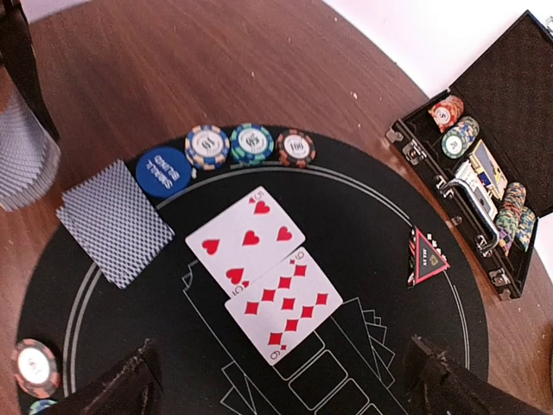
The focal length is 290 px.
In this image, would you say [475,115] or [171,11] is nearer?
[171,11]

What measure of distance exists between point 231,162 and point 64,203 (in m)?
0.15

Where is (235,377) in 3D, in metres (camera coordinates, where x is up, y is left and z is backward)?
(-0.128, 0.034, -0.191)

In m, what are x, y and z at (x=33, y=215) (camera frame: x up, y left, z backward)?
(-0.009, 0.206, -0.184)

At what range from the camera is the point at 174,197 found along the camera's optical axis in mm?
232

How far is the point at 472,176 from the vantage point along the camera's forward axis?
349mm

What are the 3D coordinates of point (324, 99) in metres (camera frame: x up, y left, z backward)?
(0.130, -0.054, -0.346)

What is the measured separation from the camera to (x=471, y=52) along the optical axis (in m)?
0.37

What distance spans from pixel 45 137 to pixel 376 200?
0.30 metres

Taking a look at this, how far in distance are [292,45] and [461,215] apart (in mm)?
326

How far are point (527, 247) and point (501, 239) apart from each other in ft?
0.32

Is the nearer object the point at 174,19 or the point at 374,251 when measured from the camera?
the point at 374,251

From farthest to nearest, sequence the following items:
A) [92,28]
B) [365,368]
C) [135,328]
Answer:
[92,28], [365,368], [135,328]

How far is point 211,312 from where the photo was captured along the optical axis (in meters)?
0.21

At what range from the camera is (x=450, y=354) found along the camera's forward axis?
25.6 cm

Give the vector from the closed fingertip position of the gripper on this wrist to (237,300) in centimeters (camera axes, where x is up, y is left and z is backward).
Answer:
(-1.8, 3.5, -12.3)

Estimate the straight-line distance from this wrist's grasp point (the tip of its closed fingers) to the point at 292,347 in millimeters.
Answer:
135

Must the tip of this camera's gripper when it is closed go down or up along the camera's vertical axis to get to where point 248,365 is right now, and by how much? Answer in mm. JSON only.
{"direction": "down", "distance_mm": 66}

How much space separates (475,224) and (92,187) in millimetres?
413

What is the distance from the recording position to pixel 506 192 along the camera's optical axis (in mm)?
383

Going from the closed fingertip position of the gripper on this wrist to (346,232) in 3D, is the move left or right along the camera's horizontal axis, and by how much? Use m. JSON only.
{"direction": "right", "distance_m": 0.061}

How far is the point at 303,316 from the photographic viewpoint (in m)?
0.23

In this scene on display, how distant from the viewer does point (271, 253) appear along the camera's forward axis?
241 millimetres

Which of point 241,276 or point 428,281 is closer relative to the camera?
point 241,276

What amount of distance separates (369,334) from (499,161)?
38.9 cm

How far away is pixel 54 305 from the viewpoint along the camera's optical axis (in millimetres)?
164

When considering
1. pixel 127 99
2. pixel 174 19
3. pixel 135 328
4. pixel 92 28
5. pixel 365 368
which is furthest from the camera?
pixel 174 19
